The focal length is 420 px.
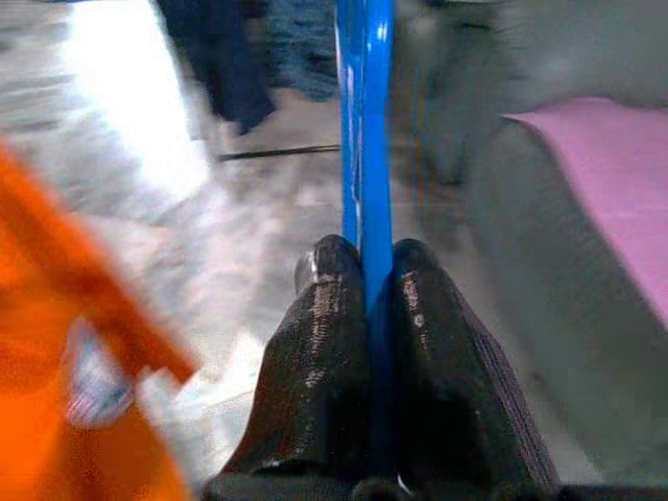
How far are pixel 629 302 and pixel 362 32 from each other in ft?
1.879

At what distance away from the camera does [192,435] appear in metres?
0.772

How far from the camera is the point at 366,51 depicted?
0.091m

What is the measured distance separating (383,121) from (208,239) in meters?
1.037

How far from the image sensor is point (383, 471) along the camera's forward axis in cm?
6.5

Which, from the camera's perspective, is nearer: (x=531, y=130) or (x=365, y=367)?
(x=365, y=367)

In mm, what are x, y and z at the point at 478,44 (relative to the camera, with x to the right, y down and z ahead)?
(298, -412, 866)

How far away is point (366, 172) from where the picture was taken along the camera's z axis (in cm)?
8.7

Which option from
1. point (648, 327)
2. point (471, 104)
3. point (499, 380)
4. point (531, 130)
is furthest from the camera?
point (471, 104)

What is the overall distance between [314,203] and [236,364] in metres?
0.500

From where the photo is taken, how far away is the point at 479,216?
0.902 metres

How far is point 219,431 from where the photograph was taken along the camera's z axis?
77.7cm

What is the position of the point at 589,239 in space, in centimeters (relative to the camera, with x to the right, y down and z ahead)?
(35.1, -0.7, 57.8)

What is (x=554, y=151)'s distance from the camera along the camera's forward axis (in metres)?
0.641

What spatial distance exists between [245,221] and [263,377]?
1.087 m

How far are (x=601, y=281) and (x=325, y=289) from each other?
61.0cm

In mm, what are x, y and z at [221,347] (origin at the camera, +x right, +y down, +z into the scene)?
(-234, 214, 882)

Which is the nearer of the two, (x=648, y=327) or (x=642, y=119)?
(x=648, y=327)

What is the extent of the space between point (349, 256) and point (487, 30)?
0.913 m

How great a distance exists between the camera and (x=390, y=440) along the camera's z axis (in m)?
0.067

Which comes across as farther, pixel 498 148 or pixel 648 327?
pixel 498 148

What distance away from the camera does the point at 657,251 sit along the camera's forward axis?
21.45 inches

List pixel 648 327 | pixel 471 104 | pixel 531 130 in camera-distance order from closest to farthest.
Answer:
pixel 648 327 < pixel 531 130 < pixel 471 104
